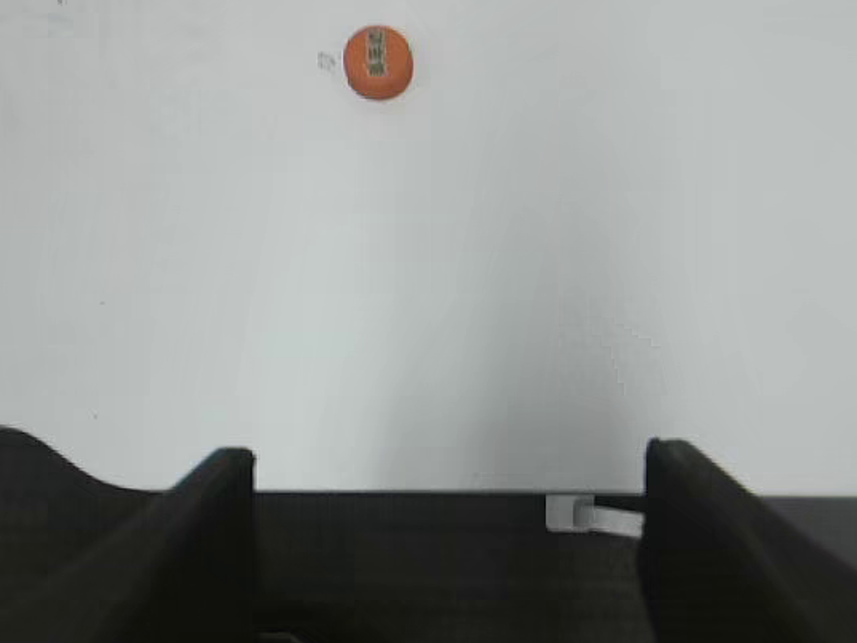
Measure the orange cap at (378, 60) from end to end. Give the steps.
Physical span ~ 3.0 cm
Edge pixels: (378, 26), (378, 98)
Span in pixels = 98 - 26 = 72 px
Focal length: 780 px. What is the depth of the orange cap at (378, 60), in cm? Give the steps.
Depth = focal length * physical span / span in pixels = 780 * 3.0 / 72 = 32.5 cm
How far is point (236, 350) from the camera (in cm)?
31.3
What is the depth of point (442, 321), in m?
0.317
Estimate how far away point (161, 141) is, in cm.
33.4
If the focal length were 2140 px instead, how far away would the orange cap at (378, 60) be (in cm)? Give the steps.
Depth = focal length * physical span / span in pixels = 2140 * 3.0 / 72 = 89.2 cm
